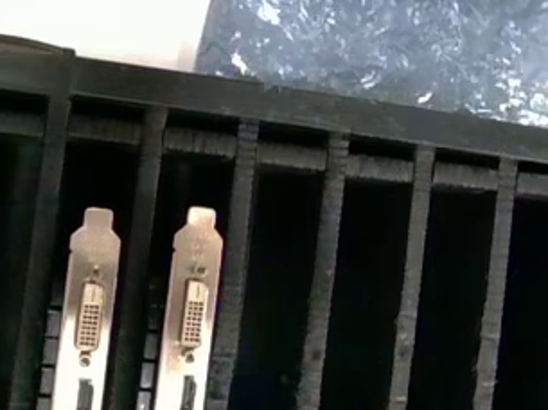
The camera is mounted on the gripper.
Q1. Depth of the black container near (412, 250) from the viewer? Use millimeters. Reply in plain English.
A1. 311 millimetres from the camera.

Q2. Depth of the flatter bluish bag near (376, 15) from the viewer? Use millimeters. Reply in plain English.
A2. 418 millimetres from the camera.

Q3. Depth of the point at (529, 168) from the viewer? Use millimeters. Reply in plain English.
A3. 320 millimetres from the camera.

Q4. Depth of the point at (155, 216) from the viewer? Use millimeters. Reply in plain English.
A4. 290 millimetres from the camera.

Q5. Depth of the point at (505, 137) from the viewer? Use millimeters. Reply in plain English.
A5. 299 millimetres from the camera.

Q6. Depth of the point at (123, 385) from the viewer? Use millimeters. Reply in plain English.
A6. 268 millimetres from the camera.

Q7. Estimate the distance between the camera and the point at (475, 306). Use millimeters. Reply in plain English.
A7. I'd say 327 millimetres.

